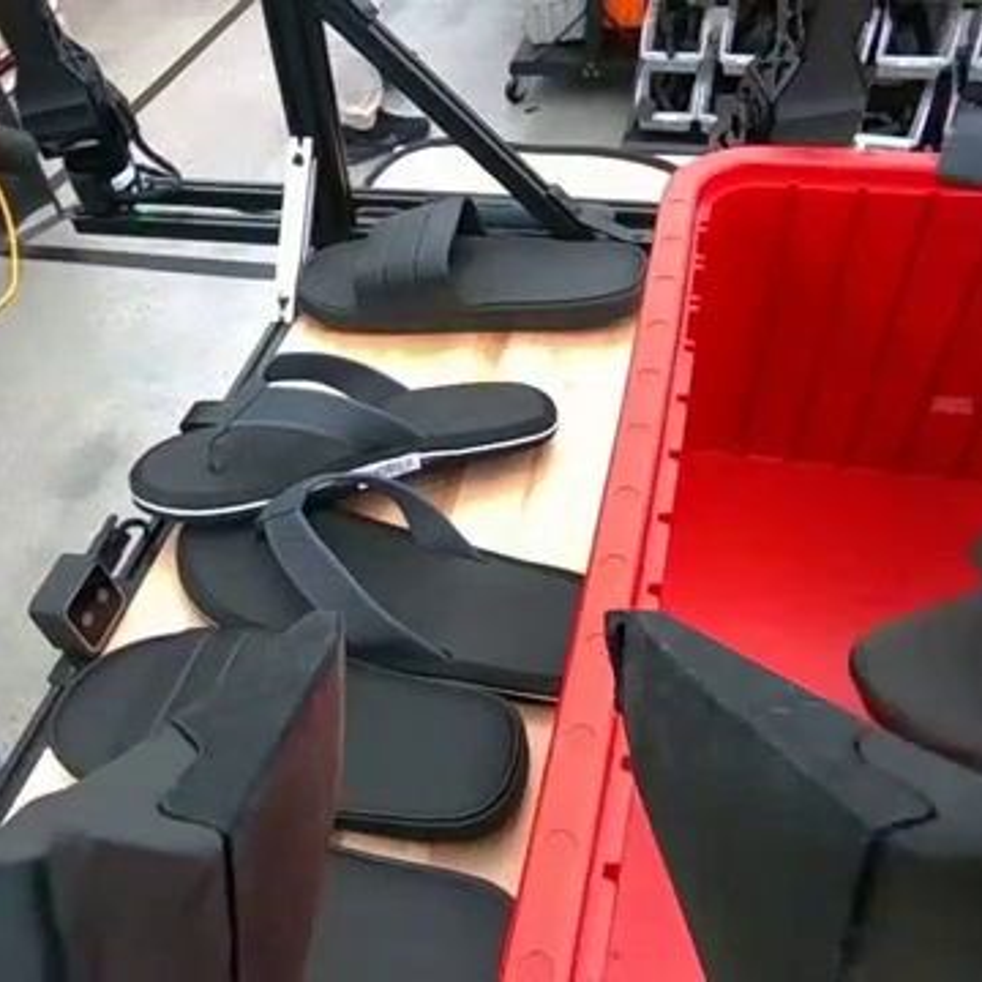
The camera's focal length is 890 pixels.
Q: Forward gap along the tool axis between gripper tips and the thong sandal at 459,615? No need to be exact.
A: 0.36m.
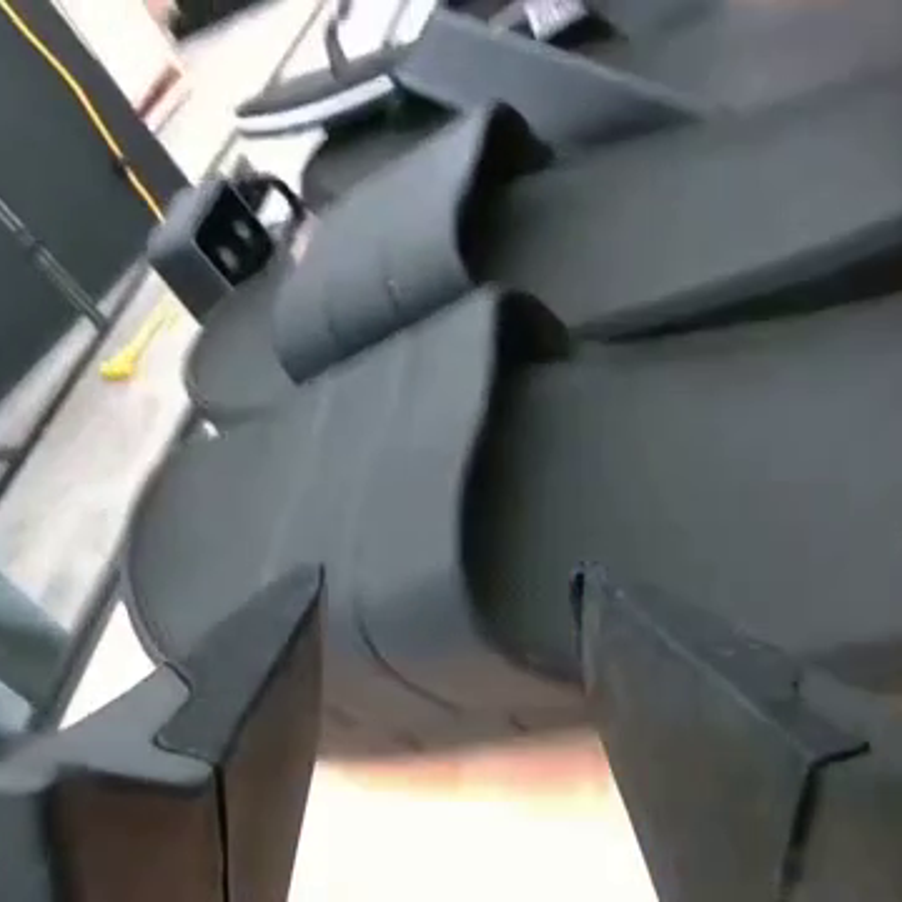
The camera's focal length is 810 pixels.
Q: Forward gap along the tool axis between gripper tips and the thong slide at 795,209? No need to be exact.
A: 0.14m.
